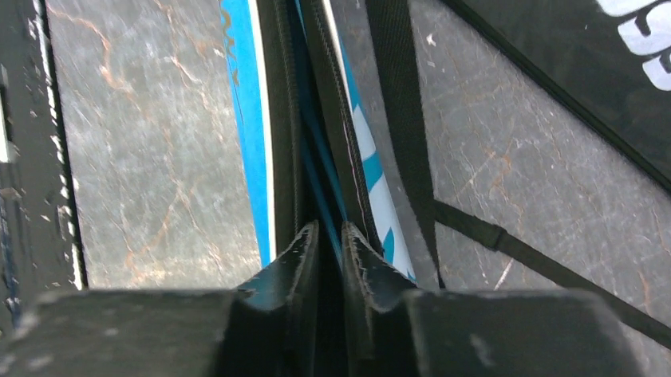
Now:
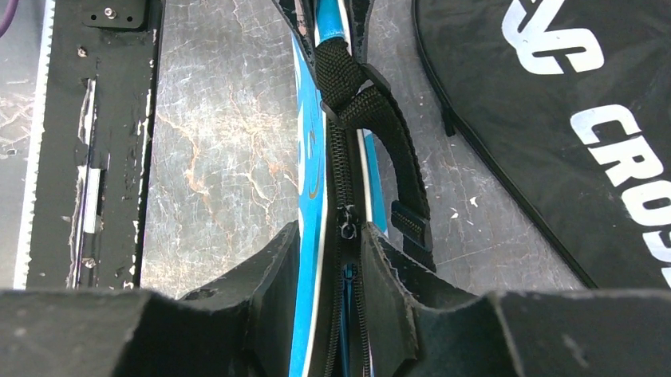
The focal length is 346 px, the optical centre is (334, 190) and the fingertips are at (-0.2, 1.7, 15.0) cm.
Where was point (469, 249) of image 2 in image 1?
[435, 92]
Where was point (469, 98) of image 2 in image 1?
out of view
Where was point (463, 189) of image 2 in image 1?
[417, 28]
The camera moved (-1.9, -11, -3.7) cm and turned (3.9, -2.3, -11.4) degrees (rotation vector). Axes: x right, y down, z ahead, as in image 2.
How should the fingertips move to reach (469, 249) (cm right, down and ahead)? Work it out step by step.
Match in image 1: (435, 92)
Lens distortion: small
Corrected for the turn = (435, 92) rotated by (-3.9, 2.3, 11.4) degrees = (464, 139)
Shift in y = 139 − 249 = -110 px
Pixels from centre = 139 − 190 = -51 px
Depth = (focal length × move down − pixels from centre × move ahead) / shift = (346 × (-11) − (-51) × (-3.7)) / (-110) = (-3806 − 188.7) / (-110) = -3994.7 / (-110) = 36.3 cm
Right of the camera = (x − centre x) × depth / focal length = (469 − 334) × 36.3 / 346 = 14.2 cm
Down from the camera = (y − centre y) × depth / focal length = (249 − 190) × 36.3 / 346 = 6.2 cm
From the fingertips = (right, down, depth) − fingertips = (14.2, 6.2, 36.3) − (-0.2, 1.7, 15.0) = (14.4, 4.5, 21.3) cm
Between the fingers? no
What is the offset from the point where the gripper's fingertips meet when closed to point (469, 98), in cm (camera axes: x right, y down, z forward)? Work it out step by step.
Match in image 1: out of view, so can't triangulate
Depth ≈ 35.0 cm
Right of the camera = (x − centre x) × depth / focal length = (469 − 334) × 35.0 / 346 = 13.7 cm
Down from the camera = (y − centre y) × depth / focal length = (98 − 190) × 35.0 / 346 = -9.3 cm
From the fingertips = (right, down, depth) − fingertips = (13.7, -9.3, 35.0) − (-0.2, 1.7, 15.0) = (13.9, -11.0, 20.0) cm
Between the fingers? no
